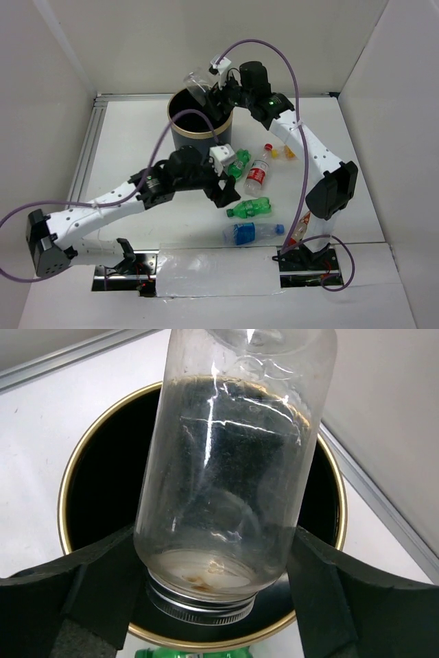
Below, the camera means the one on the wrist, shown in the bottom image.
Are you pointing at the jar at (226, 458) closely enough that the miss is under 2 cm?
nope
